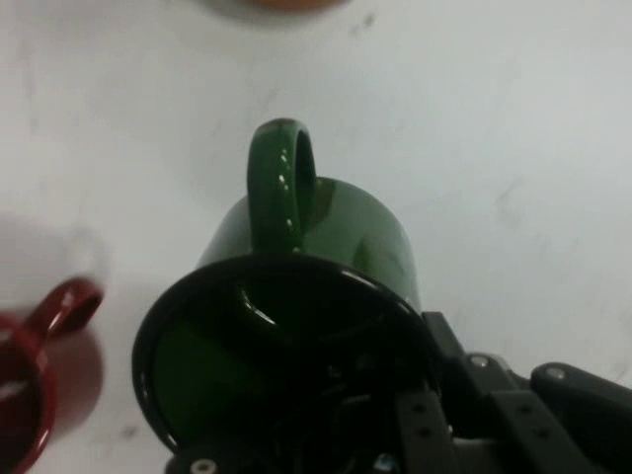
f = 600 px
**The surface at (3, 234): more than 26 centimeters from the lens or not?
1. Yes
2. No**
1

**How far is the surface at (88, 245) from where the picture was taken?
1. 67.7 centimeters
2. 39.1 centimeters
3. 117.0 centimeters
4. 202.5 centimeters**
2

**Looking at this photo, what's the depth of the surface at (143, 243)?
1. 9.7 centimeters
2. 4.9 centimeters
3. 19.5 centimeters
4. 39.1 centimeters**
4

